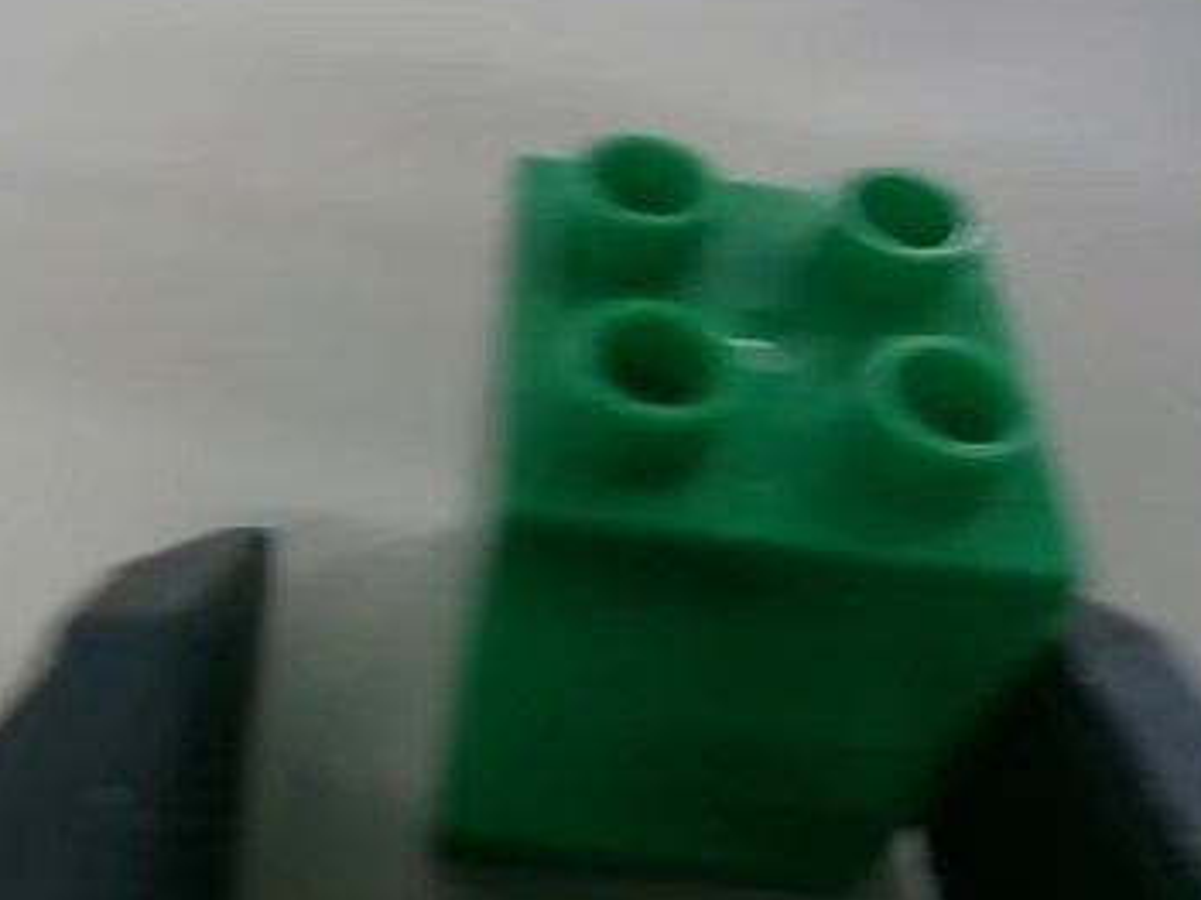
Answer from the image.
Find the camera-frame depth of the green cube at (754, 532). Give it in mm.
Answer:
~71mm
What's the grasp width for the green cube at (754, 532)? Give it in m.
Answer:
~0.031m
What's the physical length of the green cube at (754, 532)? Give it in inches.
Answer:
~1.8in
